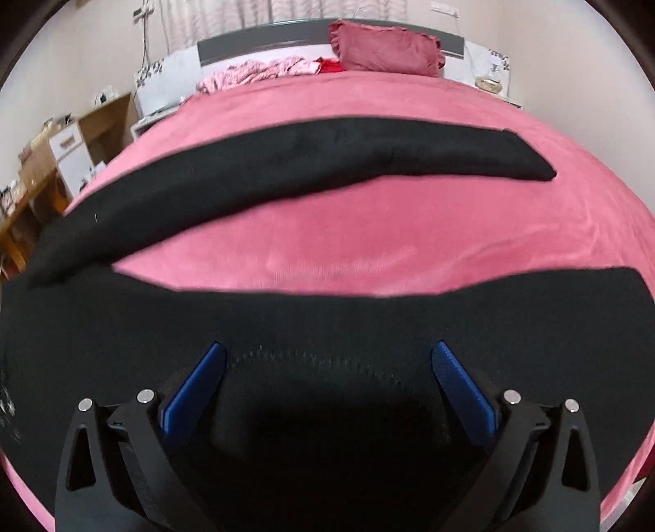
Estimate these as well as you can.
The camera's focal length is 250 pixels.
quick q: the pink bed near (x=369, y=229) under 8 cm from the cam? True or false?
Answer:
False.
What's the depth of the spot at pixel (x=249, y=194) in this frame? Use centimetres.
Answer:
18.8
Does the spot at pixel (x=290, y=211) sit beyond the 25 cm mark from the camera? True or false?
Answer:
False.
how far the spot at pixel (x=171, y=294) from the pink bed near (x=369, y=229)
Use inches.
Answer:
5.2
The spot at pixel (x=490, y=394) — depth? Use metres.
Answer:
0.065
